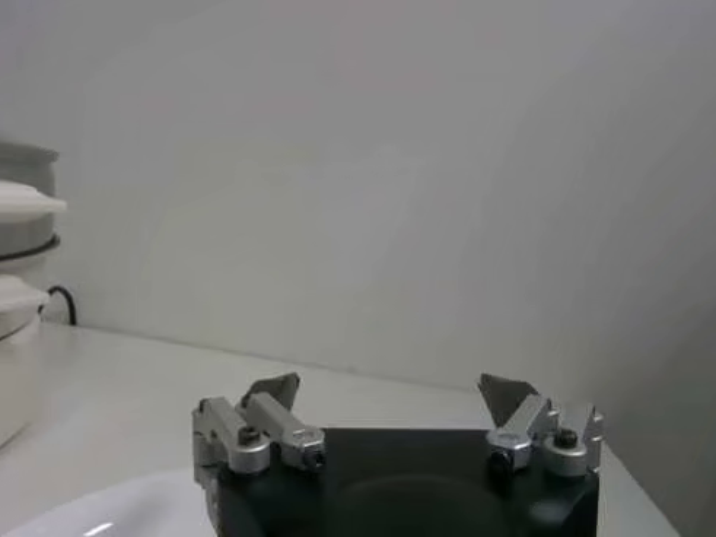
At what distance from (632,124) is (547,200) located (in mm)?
119

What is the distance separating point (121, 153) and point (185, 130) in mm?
87

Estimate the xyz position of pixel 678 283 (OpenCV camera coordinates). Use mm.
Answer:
(365, 17, 531)

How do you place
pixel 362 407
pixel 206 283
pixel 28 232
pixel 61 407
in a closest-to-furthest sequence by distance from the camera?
pixel 28 232
pixel 61 407
pixel 362 407
pixel 206 283

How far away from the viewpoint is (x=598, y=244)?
1.755 feet

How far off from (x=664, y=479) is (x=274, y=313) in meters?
0.521

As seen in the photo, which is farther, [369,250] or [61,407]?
[369,250]

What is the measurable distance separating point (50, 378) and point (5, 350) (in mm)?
163

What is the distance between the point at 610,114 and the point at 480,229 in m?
0.186

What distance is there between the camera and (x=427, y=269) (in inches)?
22.15

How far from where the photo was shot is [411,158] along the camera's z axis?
546 millimetres

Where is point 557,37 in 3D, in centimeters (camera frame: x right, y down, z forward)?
(21.6, -25.0, 50.9)

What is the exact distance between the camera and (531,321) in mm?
558

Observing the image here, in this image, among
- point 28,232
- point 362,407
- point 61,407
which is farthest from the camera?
point 362,407

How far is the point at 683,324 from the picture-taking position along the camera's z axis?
538 millimetres

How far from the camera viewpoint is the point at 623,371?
555 mm

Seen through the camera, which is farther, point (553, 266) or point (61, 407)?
point (553, 266)

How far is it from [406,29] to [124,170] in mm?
373

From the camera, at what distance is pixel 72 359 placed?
52.9cm

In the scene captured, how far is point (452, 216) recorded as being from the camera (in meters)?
0.550

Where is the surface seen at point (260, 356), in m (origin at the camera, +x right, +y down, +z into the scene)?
(-0.123, 0.111, 0.605)

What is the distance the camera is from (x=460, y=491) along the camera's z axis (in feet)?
0.435

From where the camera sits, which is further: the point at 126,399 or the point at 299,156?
the point at 299,156
